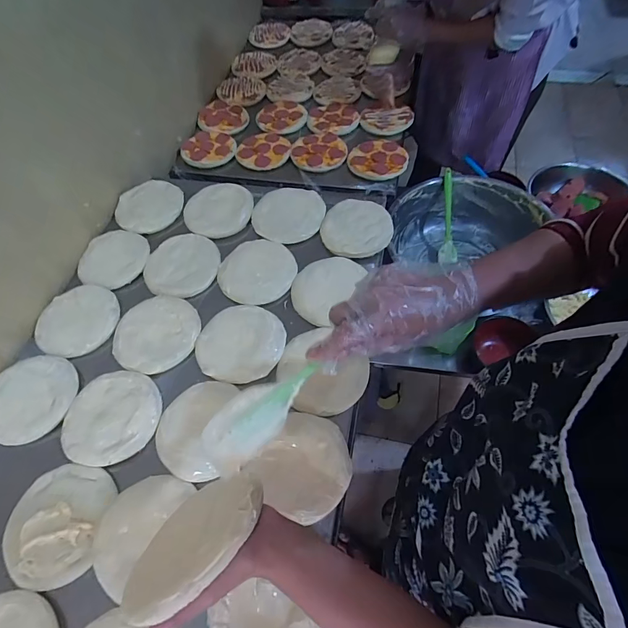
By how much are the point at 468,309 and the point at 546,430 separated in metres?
0.136

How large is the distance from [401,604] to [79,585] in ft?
1.385

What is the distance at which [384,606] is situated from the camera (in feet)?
1.073

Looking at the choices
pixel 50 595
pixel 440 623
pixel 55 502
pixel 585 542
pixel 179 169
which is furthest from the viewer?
pixel 179 169

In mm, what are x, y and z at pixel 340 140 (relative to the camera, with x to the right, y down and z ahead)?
(73, -470, 1025)

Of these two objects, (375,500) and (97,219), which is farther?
(375,500)

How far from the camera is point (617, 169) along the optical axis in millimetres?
2070

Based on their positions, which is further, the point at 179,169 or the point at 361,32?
the point at 361,32

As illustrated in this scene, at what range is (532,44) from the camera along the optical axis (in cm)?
92.6

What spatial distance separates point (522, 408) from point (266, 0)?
1786 mm

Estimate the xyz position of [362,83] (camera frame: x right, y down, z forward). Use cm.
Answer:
(15.0, -71.3, 117.3)

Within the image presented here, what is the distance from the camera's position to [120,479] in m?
0.555

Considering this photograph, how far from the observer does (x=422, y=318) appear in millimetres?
344

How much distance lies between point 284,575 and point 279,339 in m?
0.363

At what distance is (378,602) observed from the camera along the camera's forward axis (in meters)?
0.328

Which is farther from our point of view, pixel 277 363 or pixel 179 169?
pixel 179 169

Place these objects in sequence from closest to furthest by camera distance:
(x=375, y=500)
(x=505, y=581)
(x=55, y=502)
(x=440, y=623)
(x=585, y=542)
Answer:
(x=585, y=542) → (x=505, y=581) → (x=440, y=623) → (x=55, y=502) → (x=375, y=500)

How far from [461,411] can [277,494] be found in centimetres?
27.2

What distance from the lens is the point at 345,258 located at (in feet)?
2.355

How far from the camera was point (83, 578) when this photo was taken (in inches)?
19.41

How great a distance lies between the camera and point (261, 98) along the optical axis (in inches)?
46.94

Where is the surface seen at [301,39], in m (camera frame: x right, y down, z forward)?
(-0.046, -0.991, 1.369)

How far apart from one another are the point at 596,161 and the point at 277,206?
7.179ft
